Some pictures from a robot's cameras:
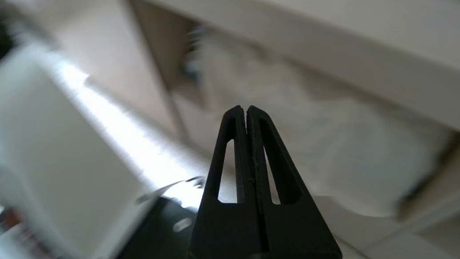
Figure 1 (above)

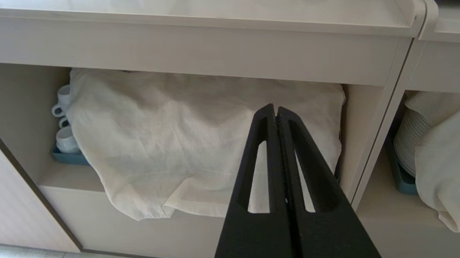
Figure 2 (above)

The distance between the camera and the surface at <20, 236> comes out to 110 cm.
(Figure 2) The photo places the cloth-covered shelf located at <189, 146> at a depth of 80 cm.
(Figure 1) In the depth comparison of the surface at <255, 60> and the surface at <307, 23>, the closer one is the surface at <307, 23>.
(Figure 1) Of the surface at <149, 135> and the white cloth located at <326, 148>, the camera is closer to the white cloth located at <326, 148>.
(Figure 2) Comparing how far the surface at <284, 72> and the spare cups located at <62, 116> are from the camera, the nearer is the surface at <284, 72>.
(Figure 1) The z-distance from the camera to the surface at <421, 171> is 67 cm.
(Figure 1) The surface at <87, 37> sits 106 cm from the camera.
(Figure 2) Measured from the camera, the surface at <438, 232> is 75 cm away.
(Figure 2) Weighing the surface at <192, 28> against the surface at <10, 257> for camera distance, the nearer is the surface at <192, 28>.
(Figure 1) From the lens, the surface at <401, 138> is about 66 cm away.
